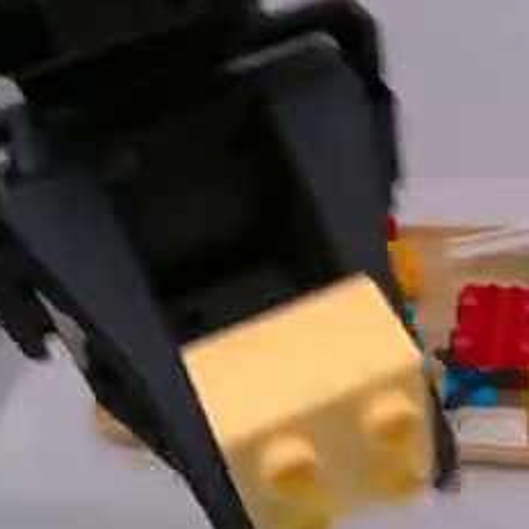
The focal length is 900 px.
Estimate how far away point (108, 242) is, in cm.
16.2
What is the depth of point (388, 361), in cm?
12.8
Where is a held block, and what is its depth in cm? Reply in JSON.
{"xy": [313, 400], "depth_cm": 12.4}
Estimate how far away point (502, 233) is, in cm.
68.2
